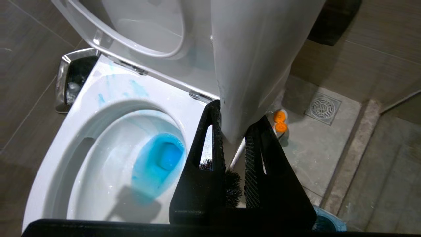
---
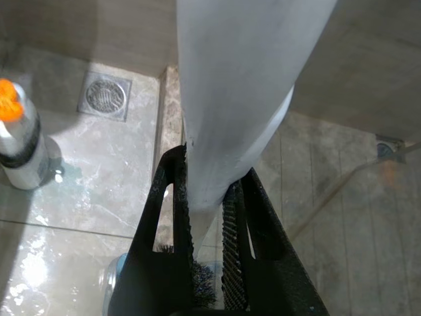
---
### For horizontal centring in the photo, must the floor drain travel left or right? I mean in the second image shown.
Right

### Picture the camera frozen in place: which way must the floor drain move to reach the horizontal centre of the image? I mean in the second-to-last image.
Left

